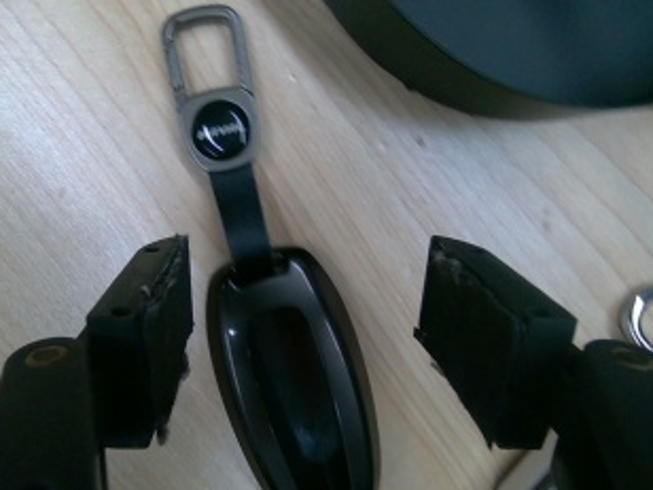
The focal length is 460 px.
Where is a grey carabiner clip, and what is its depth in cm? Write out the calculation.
Location: (217, 111)
Edge pixels: (174, 95), (251, 82)
Size in the image = √((251 − 174)² + (95 − 82)²) = 78 px
Real size ≈ 2.1 cm
Distance = focal length × real size ÷ size in the image = 460 × 2.1 ÷ 78 = 12.4 cm
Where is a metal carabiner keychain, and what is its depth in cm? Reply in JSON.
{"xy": [291, 376], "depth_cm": 12.3}
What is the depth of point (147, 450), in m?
0.14
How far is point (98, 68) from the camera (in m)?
0.12
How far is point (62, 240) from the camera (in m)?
0.13
